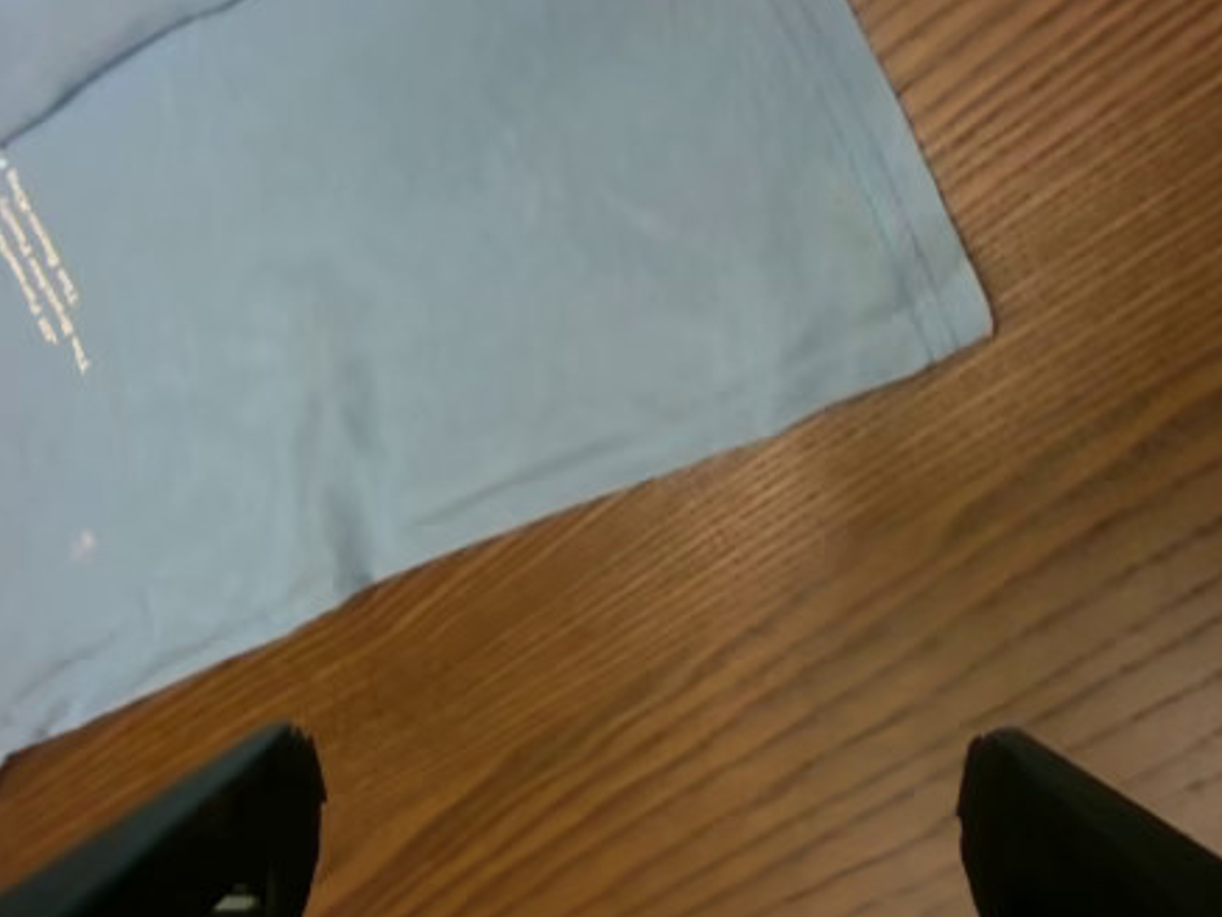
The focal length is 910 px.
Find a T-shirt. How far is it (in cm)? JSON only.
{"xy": [482, 227], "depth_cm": 24.8}
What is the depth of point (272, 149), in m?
0.27
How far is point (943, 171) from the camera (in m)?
0.21
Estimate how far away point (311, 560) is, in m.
0.29
